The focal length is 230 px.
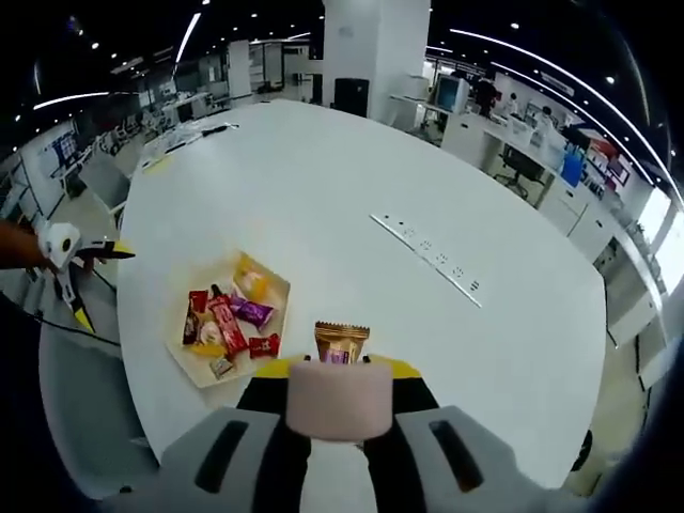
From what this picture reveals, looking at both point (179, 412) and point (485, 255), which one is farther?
point (485, 255)

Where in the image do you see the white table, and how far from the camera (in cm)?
[353,204], 50.5 cm

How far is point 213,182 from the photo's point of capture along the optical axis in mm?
569

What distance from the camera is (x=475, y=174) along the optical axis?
2.273 feet

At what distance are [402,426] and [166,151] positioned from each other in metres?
1.29

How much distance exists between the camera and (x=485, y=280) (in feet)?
1.24

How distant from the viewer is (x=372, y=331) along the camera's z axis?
311mm

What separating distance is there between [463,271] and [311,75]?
12.978ft

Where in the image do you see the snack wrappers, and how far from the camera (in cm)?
[230,321], 27.6 cm

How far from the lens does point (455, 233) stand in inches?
18.19

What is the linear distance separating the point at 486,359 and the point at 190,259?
0.56 meters

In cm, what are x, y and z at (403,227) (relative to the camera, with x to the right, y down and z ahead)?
(13.6, -6.9, 46.1)

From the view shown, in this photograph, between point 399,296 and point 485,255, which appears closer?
point 399,296

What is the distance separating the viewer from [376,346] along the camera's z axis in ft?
0.97

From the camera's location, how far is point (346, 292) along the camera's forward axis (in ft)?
1.16

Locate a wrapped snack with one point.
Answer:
[341, 343]

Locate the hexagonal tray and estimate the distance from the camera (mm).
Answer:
(183, 351), 259 mm

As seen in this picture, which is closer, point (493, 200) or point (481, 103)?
point (493, 200)

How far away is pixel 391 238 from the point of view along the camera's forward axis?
0.44m

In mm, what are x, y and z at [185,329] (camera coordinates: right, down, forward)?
(-232, 106, 271)

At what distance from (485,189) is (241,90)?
6.32m
